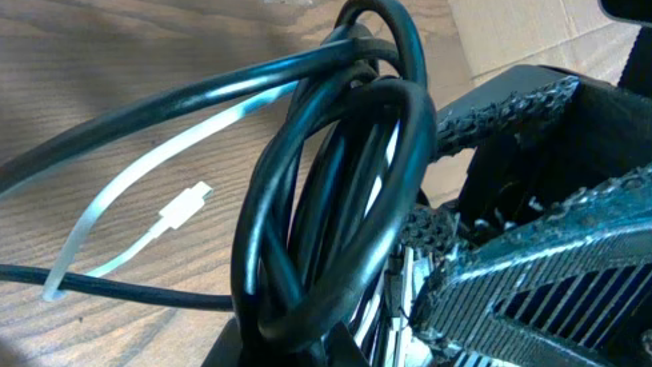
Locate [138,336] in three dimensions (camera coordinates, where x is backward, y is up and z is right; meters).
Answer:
(-0.245, -0.091, -0.111)

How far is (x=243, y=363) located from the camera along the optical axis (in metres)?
0.073

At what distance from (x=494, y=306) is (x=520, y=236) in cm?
1.3

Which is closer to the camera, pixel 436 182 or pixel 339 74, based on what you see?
pixel 339 74

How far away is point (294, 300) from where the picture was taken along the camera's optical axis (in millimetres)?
78

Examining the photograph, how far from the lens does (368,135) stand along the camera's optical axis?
0.306ft

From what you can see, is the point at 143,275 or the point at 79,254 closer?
the point at 79,254

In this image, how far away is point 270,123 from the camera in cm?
37.8

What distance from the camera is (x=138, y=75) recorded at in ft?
0.939

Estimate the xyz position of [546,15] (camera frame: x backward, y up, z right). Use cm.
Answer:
(-74.8, 27.8, 36.2)

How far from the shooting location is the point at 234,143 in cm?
33.9

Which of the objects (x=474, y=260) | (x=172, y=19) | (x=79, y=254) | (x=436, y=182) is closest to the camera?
(x=474, y=260)

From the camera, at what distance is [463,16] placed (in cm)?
82.3

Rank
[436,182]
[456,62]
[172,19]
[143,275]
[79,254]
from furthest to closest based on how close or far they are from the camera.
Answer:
[456,62] → [436,182] → [172,19] → [143,275] → [79,254]

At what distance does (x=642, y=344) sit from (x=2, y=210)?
0.258 metres

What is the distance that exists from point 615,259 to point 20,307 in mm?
243

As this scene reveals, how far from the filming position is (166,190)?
11.12 inches

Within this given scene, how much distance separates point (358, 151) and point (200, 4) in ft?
1.012

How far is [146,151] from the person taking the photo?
0.278 meters

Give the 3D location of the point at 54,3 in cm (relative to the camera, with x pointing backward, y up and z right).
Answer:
(-25.2, 11.0, -16.6)

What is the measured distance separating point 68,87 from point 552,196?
25.5 centimetres

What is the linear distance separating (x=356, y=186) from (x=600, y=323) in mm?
58

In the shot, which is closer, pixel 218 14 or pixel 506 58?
pixel 218 14
